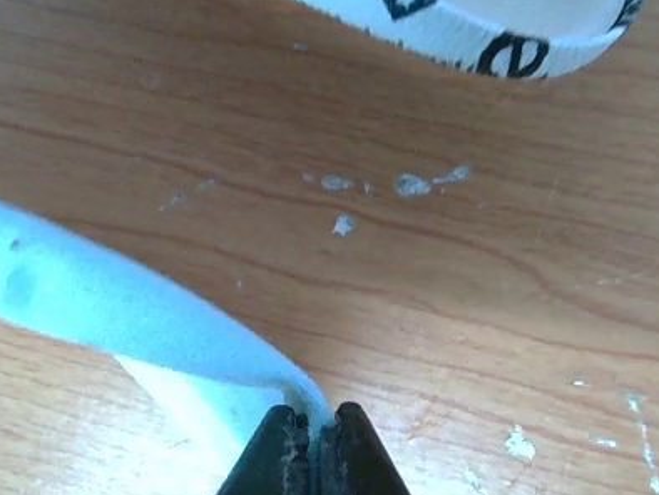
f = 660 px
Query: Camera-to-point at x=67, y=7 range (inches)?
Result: 5.5 inches
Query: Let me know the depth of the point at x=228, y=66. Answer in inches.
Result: 5.4 inches
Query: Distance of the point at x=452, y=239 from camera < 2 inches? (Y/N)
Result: N
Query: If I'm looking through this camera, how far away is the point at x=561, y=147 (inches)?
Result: 5.2 inches
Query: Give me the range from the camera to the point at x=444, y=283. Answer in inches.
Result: 5.5 inches
